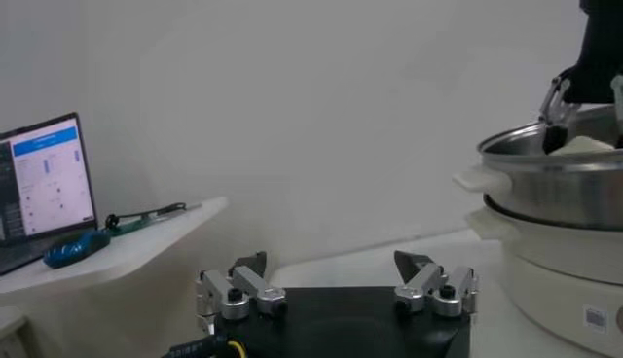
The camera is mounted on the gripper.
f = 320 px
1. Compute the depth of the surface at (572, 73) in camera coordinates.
35.5 cm
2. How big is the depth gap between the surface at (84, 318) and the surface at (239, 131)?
19.3 cm
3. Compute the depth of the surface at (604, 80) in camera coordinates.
32.7 cm
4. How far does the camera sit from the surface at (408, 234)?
74.5 cm
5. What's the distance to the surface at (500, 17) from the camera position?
63.0 cm
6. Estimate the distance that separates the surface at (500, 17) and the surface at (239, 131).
59.9 cm
